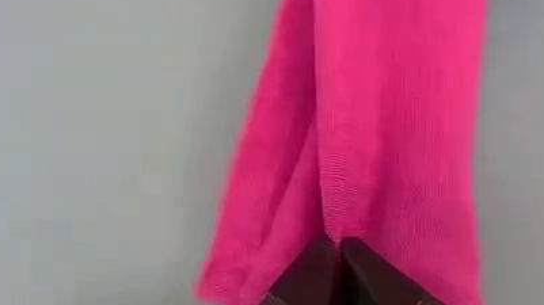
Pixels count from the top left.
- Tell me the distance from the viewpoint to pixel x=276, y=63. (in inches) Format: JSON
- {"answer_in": 5.8}
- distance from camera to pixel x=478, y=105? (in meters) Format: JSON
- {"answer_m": 0.131}
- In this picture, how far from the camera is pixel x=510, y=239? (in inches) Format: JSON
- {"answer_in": 4.9}
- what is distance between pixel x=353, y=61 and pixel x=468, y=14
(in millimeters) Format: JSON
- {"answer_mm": 38}
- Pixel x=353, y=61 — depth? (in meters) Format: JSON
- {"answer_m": 0.134}
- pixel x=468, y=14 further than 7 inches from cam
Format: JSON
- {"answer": false}
